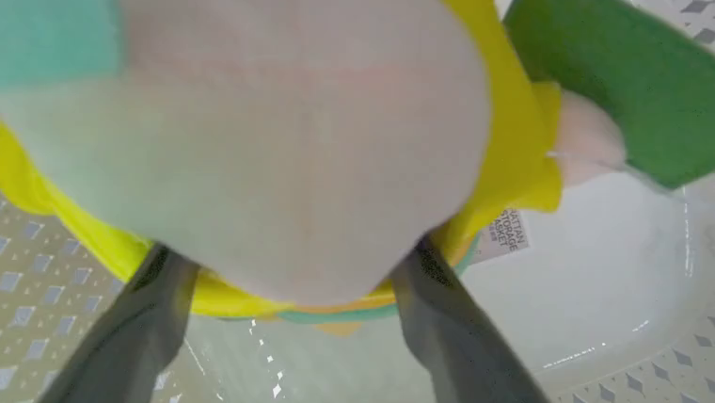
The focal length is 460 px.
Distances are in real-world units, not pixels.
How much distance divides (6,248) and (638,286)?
0.257m

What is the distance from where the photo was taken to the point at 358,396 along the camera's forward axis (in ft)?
0.760

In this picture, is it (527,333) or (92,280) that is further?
(527,333)

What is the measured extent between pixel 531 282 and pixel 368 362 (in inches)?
3.38

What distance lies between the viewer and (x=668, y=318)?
21.7 cm

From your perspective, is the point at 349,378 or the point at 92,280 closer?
the point at 92,280

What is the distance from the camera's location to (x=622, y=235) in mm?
214

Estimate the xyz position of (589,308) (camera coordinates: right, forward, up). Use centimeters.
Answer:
(10.5, 22.3, -4.9)

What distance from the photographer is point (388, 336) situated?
0.739ft

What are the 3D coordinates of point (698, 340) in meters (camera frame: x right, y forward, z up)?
(0.144, 0.208, -0.059)

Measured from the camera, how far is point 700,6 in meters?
0.172

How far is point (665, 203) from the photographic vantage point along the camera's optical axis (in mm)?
207

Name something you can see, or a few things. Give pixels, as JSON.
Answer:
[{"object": "plush laundry", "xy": [271, 106]}]

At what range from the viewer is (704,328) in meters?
0.207

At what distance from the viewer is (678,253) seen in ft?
0.691

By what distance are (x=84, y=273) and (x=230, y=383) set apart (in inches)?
3.74
